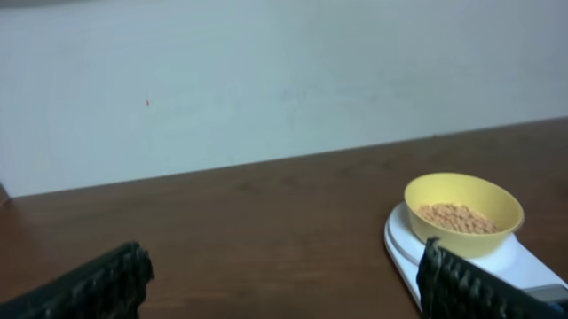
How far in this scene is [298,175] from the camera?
23.06 inches

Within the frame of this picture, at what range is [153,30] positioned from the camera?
52.4 cm

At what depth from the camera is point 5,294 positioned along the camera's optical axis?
379 millimetres

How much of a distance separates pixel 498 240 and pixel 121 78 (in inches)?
25.31

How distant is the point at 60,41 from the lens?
0.514m

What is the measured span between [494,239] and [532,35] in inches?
21.89

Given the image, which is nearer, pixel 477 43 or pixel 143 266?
pixel 143 266

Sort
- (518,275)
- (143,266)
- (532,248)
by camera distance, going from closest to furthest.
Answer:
(143,266) < (518,275) < (532,248)

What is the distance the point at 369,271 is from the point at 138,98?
52.3cm

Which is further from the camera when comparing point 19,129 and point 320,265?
point 19,129

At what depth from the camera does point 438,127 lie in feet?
2.207

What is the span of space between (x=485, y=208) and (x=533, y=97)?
0.504 metres

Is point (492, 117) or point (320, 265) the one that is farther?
point (492, 117)

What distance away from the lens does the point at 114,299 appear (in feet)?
0.264

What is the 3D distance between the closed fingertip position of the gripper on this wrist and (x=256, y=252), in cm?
32.6

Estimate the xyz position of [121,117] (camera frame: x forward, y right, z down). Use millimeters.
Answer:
(582, -338, -87)

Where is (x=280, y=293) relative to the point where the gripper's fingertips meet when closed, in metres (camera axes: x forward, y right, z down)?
(0.246, -0.008, 0.125)

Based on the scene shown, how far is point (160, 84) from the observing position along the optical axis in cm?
56.5

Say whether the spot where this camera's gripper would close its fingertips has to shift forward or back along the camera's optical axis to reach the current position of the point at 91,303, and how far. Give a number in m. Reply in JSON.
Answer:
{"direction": "back", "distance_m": 0.024}

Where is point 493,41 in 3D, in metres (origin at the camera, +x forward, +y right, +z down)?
(0.598, 0.431, -0.249)

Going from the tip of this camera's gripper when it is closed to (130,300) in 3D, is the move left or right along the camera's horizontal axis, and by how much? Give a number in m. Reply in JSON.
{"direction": "left", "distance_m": 0.048}

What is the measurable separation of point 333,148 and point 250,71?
251 millimetres

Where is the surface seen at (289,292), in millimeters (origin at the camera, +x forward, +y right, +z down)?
(341, 3, 158)

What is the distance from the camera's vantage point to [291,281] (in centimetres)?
35.5

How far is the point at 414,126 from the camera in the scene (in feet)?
2.183

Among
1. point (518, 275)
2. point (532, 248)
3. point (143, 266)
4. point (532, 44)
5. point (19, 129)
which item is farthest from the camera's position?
point (532, 44)

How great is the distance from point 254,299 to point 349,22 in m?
0.504
